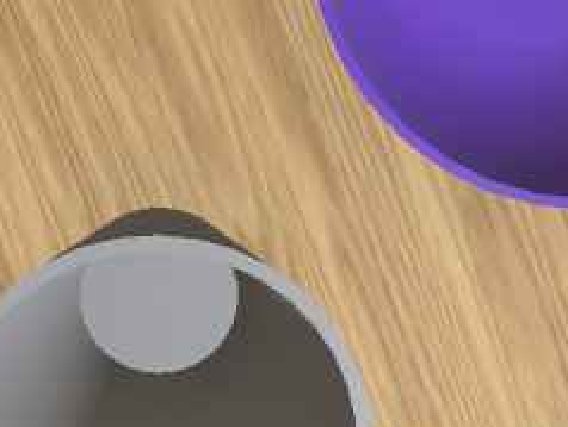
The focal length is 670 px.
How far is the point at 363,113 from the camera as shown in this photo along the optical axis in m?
0.224

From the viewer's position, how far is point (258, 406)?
18.5 centimetres

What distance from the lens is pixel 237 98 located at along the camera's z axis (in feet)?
0.706

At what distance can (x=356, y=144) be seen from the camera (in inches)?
8.86

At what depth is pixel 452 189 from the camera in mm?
233
